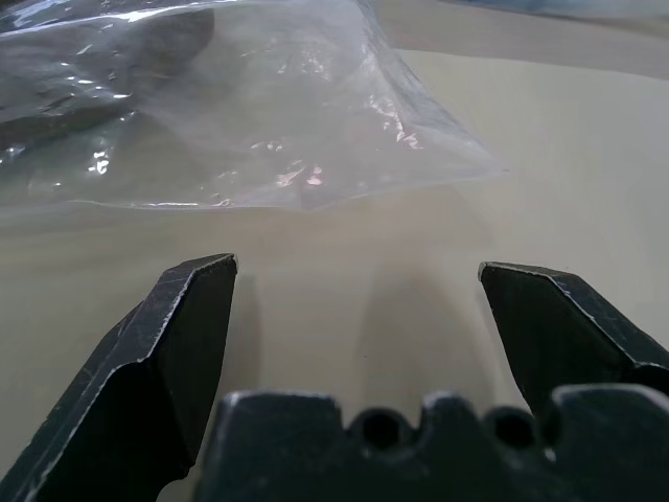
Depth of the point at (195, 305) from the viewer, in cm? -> 7.3 centimeters
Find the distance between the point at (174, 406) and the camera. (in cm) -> 6.2 centimeters
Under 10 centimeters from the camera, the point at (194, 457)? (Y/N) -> Y
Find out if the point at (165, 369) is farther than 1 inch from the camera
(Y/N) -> Y
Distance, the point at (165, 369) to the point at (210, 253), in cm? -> 5.2 centimeters
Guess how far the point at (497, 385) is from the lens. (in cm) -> 10.3 centimeters
